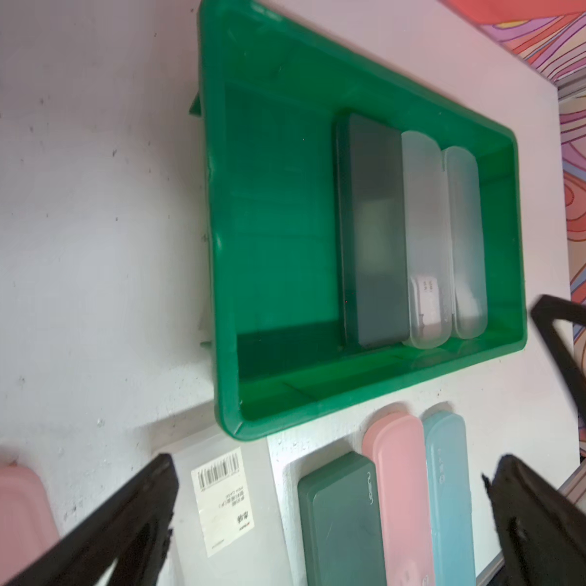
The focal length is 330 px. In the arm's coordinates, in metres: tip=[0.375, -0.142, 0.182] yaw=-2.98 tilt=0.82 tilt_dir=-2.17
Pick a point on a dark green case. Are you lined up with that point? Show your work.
Dark green case: pixel (339, 509)
Where the gripper would land if lowered vertically: (218, 401)
Offset right in the picture ≈ 0.115 m
Offset up in the picture ≈ -0.106 m
Picture right, in the arm's axes = (cos(yaw), sin(yaw)) = (cos(-2.98), sin(-2.98)) = (-0.987, -0.161)
Picture up, in the arm's axes = (-sin(yaw), cos(yaw)) = (0.161, -0.987)
Move = offset right * picture right + offset up * picture up = 0.115 * (-0.987, -0.161) + (-0.106) * (0.161, -0.987) = (-0.131, 0.086) m
Target = tip + move = (0.375, -0.142) + (-0.131, 0.086) = (0.244, -0.056) m
Length of the move = sqrt((-0.131)^2 + 0.086^2) = 0.157 m
Lined up (within 0.02 m)? 0.157 >= 0.02, so no
